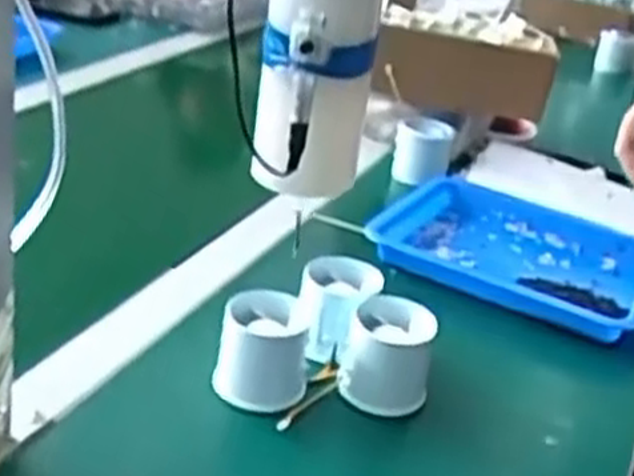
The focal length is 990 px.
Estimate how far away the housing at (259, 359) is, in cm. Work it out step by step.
Opposite edges: (259, 288), (259, 413)
Actual span ~ 7.5 cm
Span in pixels = 413 - 288 = 125 px
Distance from the camera = focal length * actual span / span in pixels = 990 * 7.5 / 125 = 59.4 cm
